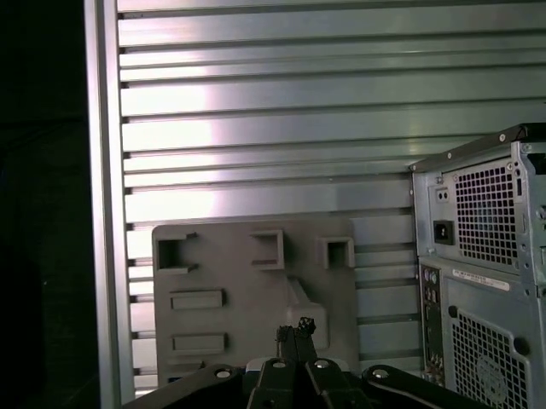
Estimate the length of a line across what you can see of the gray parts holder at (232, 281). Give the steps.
Actual size ~ 21.6 cm
Edges: (155, 305), (354, 296)
Size in pixels = sqrt((354 - 155)**2 + (305 - 296)**2) = 199 px
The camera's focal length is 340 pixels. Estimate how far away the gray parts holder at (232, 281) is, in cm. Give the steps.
Distance = focal length * actual size / size in pixels = 340 * 21.6 / 199 = 36.9 cm
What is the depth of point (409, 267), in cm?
37.5
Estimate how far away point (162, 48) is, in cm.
37.7
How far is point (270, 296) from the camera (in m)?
0.36
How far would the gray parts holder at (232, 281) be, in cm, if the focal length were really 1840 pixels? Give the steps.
Distance = focal length * actual size / size in pixels = 1840 * 21.6 / 199 = 199.7 cm
